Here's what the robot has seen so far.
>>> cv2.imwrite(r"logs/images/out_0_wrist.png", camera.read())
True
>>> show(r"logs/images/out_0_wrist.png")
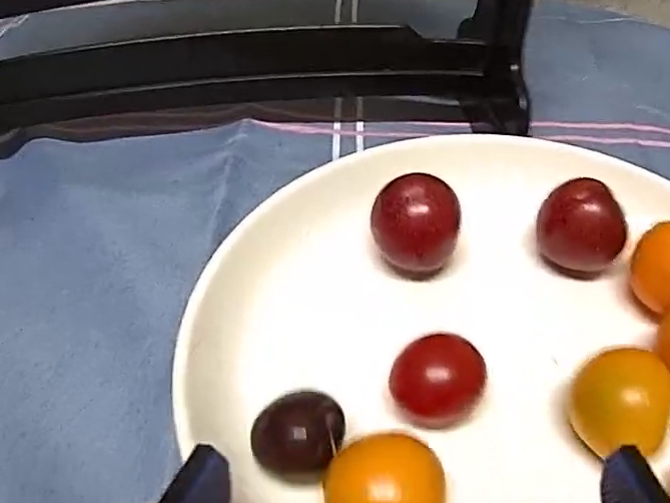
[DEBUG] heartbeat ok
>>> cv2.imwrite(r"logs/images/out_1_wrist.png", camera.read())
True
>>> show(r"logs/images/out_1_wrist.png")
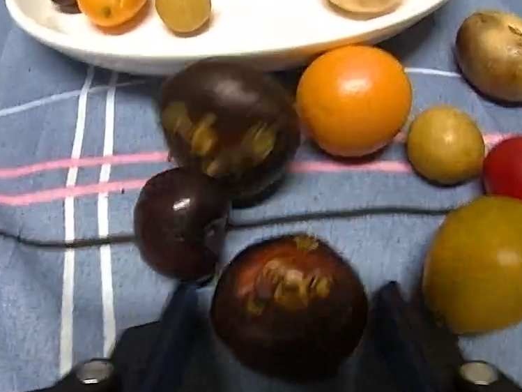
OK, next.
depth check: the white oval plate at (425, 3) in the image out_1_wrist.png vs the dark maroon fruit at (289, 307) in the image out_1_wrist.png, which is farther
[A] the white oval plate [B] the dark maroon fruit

A

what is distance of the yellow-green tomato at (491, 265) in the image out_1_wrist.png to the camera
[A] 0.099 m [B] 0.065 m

A

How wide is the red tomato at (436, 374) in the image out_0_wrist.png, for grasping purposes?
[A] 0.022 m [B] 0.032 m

B

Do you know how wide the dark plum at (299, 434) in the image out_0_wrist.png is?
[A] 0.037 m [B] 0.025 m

B

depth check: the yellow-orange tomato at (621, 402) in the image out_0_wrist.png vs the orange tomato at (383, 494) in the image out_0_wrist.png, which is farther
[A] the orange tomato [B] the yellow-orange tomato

B

